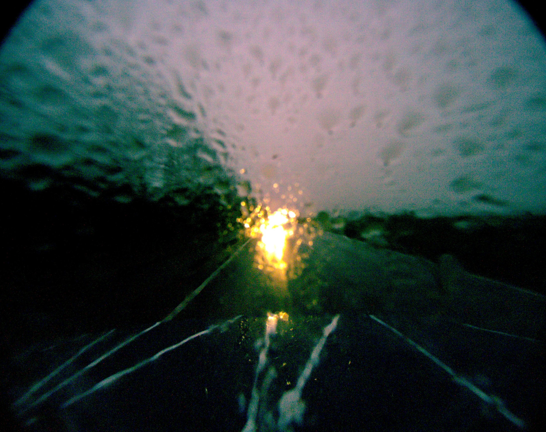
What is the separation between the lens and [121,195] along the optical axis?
1202 cm

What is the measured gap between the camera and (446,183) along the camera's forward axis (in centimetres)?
204

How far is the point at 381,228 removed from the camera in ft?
117

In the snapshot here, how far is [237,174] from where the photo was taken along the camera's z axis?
132 ft

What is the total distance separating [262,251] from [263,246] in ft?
3.78

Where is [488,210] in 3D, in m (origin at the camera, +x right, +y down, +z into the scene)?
(2.13, -0.07, 1.90)

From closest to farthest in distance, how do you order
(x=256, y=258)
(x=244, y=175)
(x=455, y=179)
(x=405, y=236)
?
1. (x=455, y=179)
2. (x=256, y=258)
3. (x=405, y=236)
4. (x=244, y=175)

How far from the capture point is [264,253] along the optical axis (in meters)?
8.59

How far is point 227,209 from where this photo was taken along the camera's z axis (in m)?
29.8

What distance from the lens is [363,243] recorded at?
1201 centimetres

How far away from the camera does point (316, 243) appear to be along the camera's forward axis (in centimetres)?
1143

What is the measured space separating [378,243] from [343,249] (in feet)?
11.5

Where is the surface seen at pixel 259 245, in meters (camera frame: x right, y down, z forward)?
(-0.86, 1.58, 11.29)

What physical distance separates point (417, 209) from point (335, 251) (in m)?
6.84

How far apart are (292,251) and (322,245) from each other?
2.46 m

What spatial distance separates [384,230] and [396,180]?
34.0 metres

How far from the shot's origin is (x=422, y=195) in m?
2.37

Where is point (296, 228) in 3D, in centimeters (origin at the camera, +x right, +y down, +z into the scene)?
(292, 134, 2534)

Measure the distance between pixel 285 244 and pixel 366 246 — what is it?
177 inches

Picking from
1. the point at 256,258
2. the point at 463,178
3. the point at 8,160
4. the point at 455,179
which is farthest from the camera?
the point at 8,160

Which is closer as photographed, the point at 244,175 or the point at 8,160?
the point at 8,160

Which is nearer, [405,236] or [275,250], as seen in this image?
[275,250]

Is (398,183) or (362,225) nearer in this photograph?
(398,183)
